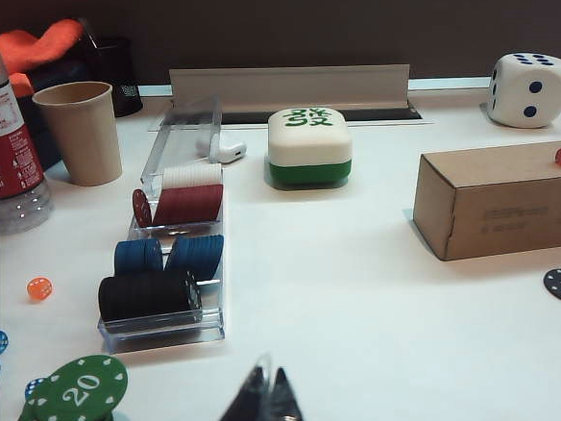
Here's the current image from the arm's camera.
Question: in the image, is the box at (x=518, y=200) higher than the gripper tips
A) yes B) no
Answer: A

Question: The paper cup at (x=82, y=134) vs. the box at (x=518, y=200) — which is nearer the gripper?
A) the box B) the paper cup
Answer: A

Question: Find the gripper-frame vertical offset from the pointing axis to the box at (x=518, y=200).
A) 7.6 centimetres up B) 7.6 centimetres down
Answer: B

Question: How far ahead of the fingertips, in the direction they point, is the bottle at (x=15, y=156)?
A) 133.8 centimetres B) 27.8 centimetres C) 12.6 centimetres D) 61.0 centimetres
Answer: B

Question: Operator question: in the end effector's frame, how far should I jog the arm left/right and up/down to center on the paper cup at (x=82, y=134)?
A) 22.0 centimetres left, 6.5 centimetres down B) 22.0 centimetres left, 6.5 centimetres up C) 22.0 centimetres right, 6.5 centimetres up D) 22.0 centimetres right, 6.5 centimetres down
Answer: A

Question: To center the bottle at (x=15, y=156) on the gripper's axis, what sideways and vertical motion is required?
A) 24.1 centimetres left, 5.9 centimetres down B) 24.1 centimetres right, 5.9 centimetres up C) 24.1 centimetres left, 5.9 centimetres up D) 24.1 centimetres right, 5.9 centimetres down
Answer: A

